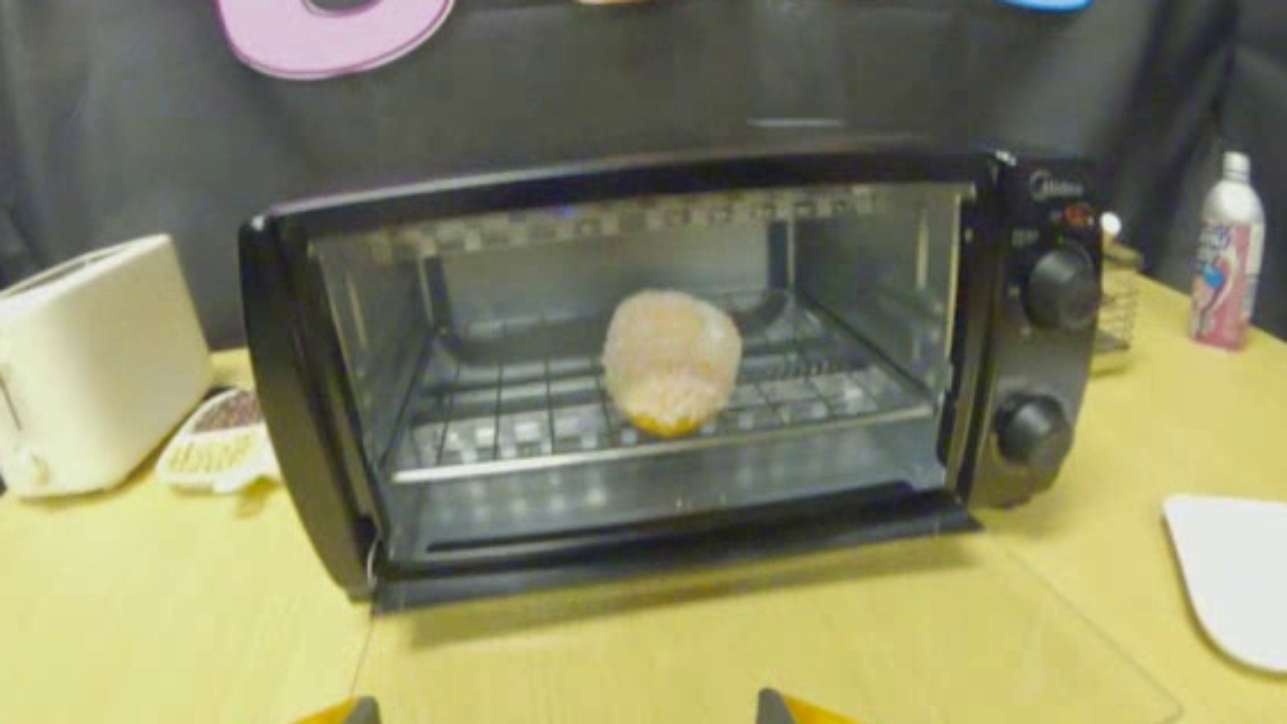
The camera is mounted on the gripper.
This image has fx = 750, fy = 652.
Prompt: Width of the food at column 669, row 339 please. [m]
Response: 0.055 meters

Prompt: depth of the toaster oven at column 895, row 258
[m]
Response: 0.336 meters

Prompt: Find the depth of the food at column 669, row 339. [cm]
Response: 29.5 centimeters

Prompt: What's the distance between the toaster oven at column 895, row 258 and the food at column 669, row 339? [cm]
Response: 13.7 centimeters

